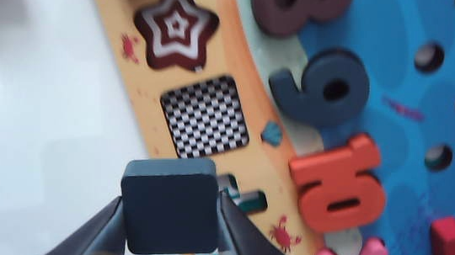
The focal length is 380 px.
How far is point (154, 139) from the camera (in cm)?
17.5
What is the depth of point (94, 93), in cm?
17.2
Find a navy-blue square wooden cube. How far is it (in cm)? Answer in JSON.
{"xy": [168, 195], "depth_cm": 11.2}
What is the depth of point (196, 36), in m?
0.165
